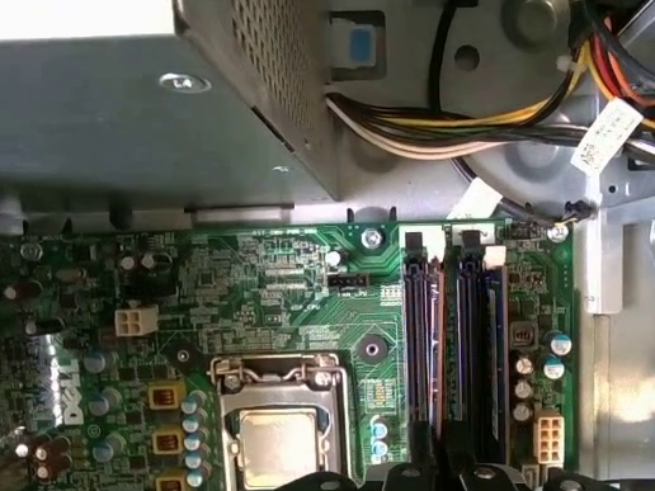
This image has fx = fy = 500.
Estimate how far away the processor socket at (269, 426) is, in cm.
19.7
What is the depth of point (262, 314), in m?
0.197
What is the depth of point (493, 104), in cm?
19.9
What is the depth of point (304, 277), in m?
0.196
